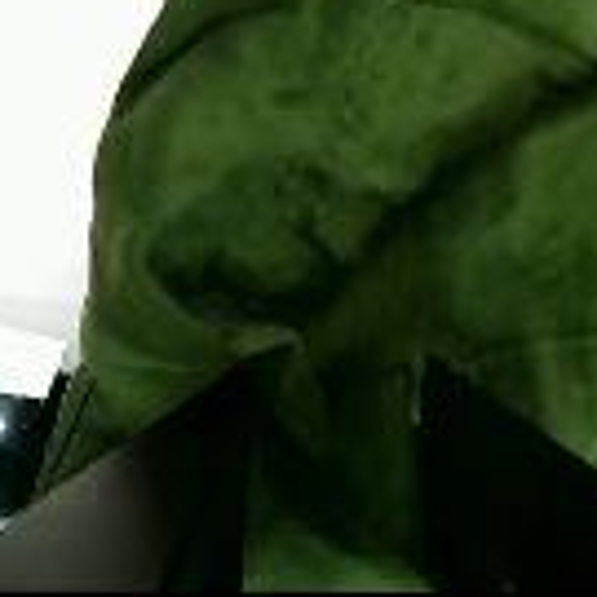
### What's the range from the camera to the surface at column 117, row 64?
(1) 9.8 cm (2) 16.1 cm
2

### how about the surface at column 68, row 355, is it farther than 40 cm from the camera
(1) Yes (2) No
2

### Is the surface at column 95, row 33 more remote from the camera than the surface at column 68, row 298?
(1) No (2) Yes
1

